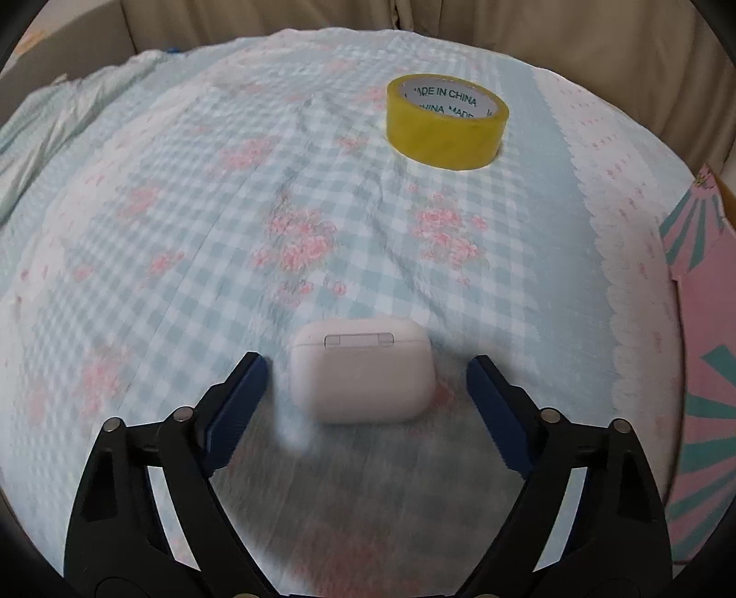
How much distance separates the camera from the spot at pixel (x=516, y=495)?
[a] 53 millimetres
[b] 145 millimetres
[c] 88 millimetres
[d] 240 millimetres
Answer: c
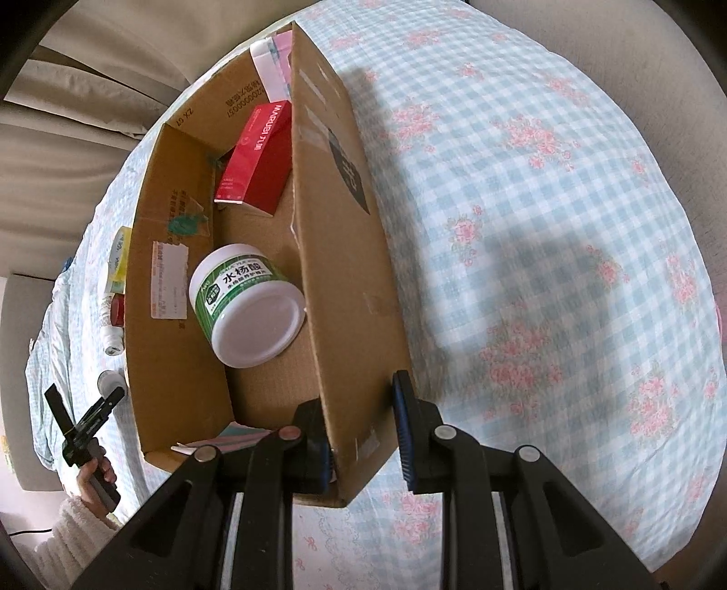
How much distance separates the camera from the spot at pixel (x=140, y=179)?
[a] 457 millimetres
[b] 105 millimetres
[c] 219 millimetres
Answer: a
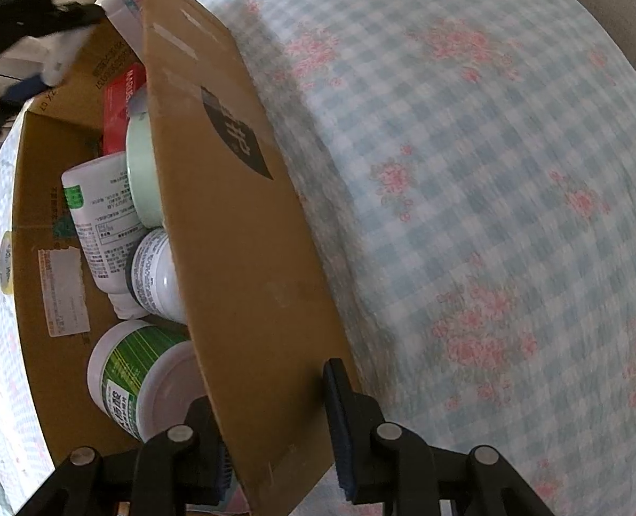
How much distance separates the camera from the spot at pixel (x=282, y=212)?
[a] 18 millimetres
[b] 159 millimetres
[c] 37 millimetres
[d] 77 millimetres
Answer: b
